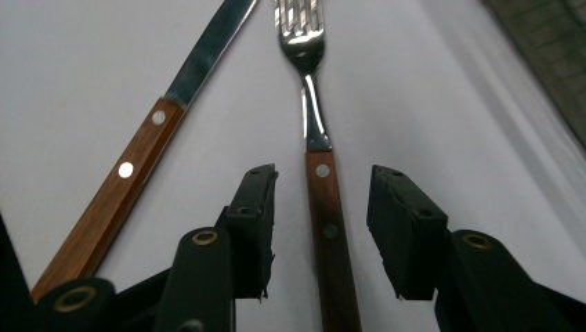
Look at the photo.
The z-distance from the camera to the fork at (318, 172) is 0.14 m.
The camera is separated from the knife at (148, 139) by 0.13 m.
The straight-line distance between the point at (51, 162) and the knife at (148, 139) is 0.05 m.
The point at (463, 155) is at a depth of 0.15 m.
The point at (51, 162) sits 0.14 m from the camera.
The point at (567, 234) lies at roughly 0.14 m from the camera.
